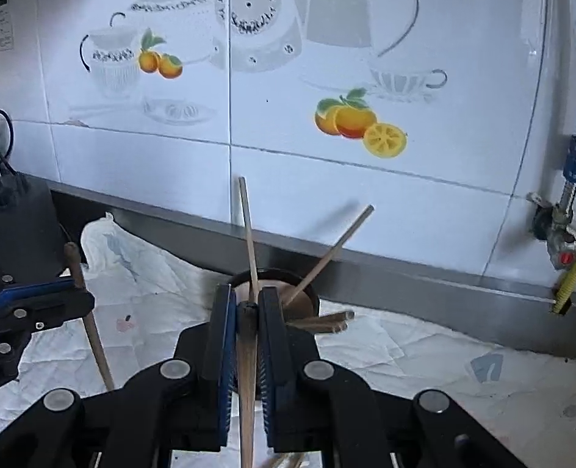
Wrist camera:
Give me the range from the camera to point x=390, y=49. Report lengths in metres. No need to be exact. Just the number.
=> 0.33
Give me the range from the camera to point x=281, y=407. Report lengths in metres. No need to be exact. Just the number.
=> 0.07
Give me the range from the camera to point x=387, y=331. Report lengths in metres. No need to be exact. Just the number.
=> 0.45
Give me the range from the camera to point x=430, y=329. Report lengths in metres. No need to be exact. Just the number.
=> 0.44
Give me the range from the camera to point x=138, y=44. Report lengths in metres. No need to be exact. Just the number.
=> 0.39
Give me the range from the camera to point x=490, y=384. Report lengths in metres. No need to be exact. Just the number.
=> 0.40
